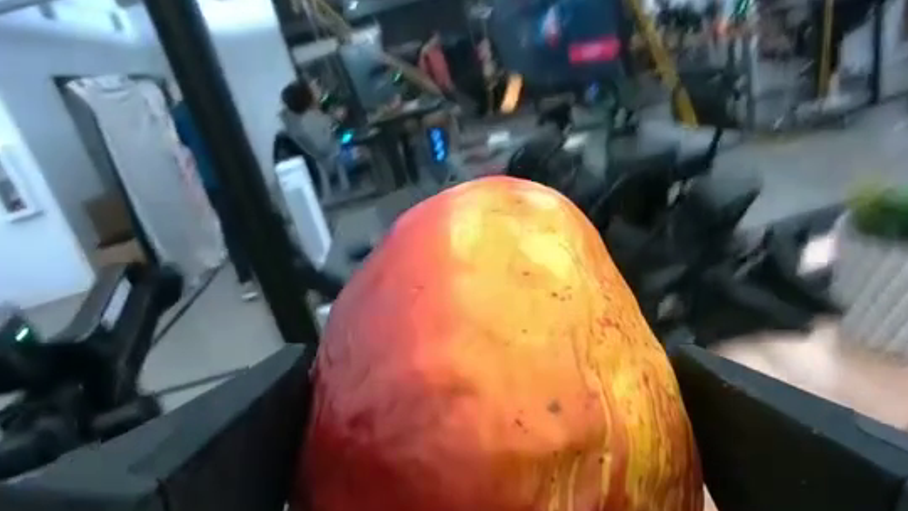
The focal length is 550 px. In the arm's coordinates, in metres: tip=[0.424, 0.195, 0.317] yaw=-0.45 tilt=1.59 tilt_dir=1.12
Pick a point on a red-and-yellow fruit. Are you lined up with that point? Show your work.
Red-and-yellow fruit: at (491, 385)
Going straight down, the gripper lands at: (499, 367)
Gap right in the image: about 0.000 m
Gap up in the image: about -0.030 m
Image right, in the arm's axes = (cos(yaw), sin(yaw)) = (cos(-0.45), sin(-0.45)) = (0.900, -0.435)
Image up, in the arm's axes = (-sin(yaw), cos(yaw)) = (0.435, 0.900)
Move = gap right * image right + gap up * image up = 0.000 * (0.900, -0.435) + (-0.030) * (0.435, 0.900) = (-0.013, -0.027) m
Target = tip + move = (0.424, 0.195) + (-0.013, -0.027) = (0.411, 0.168) m
Length of the move = sqrt((-0.013)^2 + (-0.027)^2) = 0.030 m
Lined up (within 0.02 m)? 0.030 >= 0.02, so no
